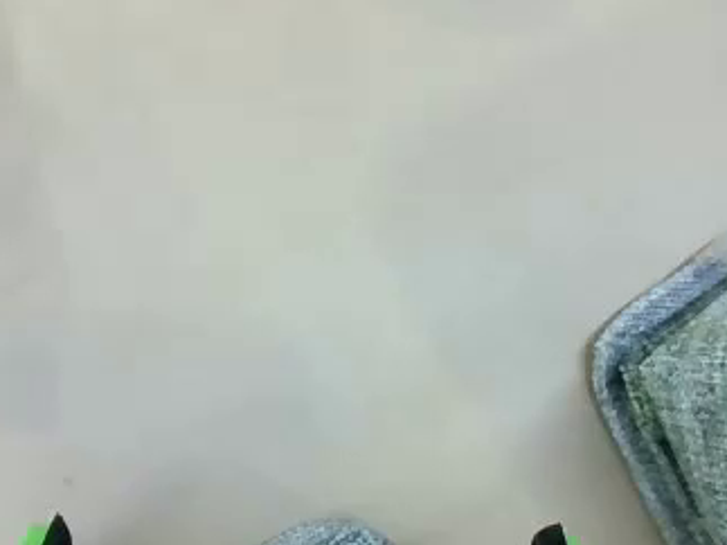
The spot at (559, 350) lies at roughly 22.3cm from the camera.
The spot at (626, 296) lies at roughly 22.7cm from the camera.
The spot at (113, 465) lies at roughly 20.4cm from the camera.
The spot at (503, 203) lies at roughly 22.6cm from the camera.
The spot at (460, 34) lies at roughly 23.3cm from the camera.
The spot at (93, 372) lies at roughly 20.9cm from the camera.
